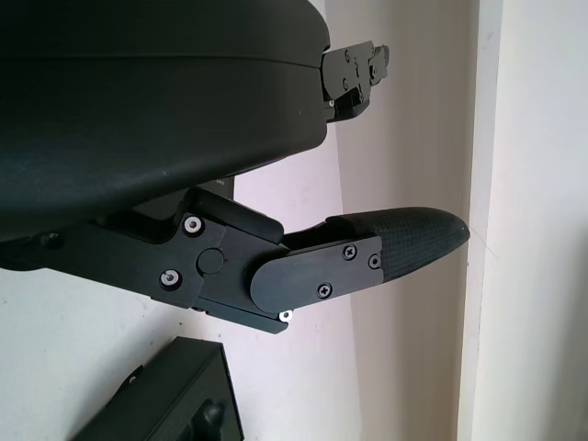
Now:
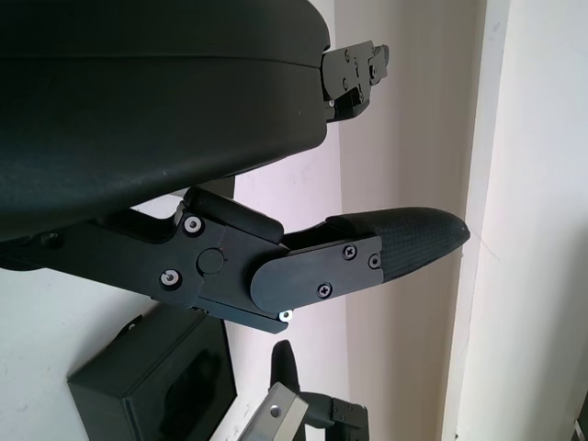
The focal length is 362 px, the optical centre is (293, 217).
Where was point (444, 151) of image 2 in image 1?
[443, 161]
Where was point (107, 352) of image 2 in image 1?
[108, 411]
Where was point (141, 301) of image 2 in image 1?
[141, 350]
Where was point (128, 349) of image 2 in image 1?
[129, 406]
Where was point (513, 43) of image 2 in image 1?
[508, 50]
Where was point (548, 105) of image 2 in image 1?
[547, 110]
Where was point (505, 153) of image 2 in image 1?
[506, 161]
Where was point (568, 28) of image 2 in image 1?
[563, 32]
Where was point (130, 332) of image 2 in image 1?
[130, 385]
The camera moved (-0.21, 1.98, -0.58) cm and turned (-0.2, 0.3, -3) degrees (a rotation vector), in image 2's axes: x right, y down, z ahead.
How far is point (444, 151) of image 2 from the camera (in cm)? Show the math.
Match in image 1: (443, 161)
Lens distortion: small
Corrected for the turn = (443, 161) rotated by (0.2, -0.3, 3) degrees = (444, 168)
Shift in y = 168 - 151 = 17 px
Pixels from centre = 168 - 217 = -49 px
Depth = (focal length × move down - pixels from centre × move ahead) / shift = (362 × 1.98 - (-49) × (-0.58)) / 17 = (716.76 - 28.42) / 17 = 688.34 / 17 = 40.5 cm
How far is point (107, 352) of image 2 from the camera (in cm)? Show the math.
Match in image 1: (108, 411)
Lens distortion: small
Corrected for the turn = (108, 411) rotated by (0.2, -0.3, 3) degrees = (96, 400)
Shift in y = 400 - 352 = 48 px
Pixels from centre = 400 - 217 = 183 px
Depth = (focal length × move down - pixels from centre × move ahead) / shift = (362 × 1.98 - 183 × (-0.58)) / 48 = (716.76 - (-106.14)) / 48 = 822.9 / 48 = 17.1 cm
